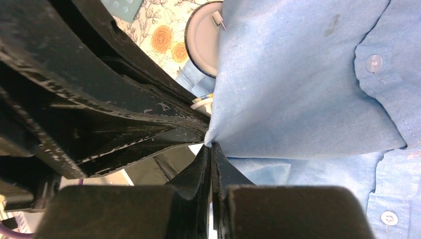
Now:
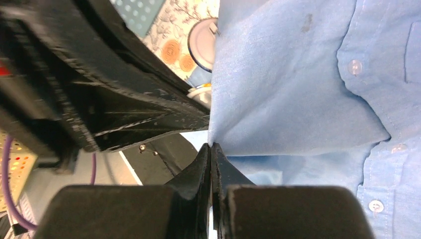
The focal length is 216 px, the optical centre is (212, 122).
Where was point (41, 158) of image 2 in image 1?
moved
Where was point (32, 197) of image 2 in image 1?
hidden
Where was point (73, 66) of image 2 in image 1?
moved
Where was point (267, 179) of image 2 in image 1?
hidden
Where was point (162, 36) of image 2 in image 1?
[152, 21]
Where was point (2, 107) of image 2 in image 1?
moved
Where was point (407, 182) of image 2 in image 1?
out of view
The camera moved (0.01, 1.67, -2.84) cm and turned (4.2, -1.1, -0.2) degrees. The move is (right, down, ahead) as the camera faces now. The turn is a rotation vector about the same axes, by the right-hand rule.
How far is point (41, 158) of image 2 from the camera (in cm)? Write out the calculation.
In image 1: it moved, so can't triangulate
Depth by eye ≈ 11.3 cm
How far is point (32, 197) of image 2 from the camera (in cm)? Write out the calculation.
In image 1: hidden, so can't triangulate
Depth by eye ≈ 52.9 cm
